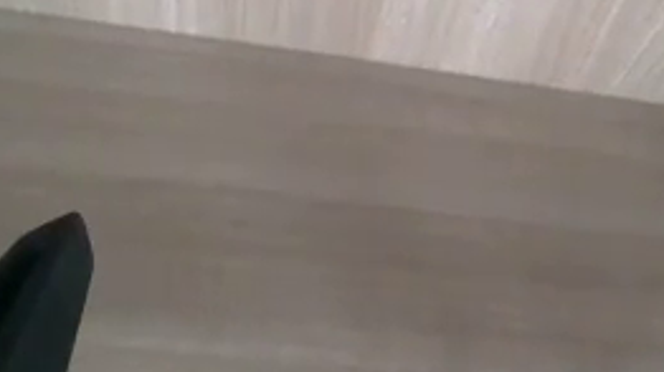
shallower of point column 39, row 153 and point column 596, row 56 ... point column 39, row 153
point column 480, row 335 depth from viewpoint ... 47 centimeters
sensor-to-point column 366, row 266 distance ... 49 centimeters
which nearer point column 591, row 84 or point column 153, row 142 ... point column 153, row 142
point column 105, row 170 depth (from camera) ... 49 centimeters
